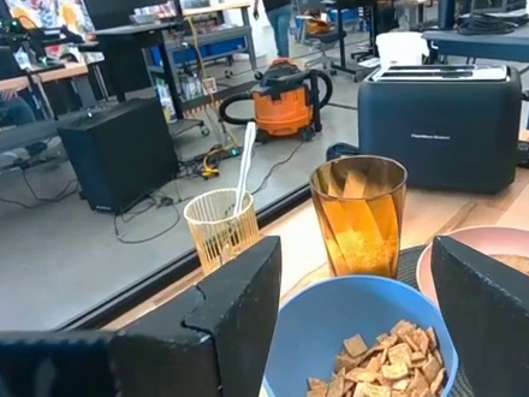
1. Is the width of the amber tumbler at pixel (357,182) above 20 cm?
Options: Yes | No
No
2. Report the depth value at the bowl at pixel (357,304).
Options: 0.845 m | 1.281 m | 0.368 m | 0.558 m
0.368 m
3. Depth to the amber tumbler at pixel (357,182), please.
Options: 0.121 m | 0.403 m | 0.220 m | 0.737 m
0.403 m
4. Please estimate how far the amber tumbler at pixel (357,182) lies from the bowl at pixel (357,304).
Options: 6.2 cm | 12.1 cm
12.1 cm
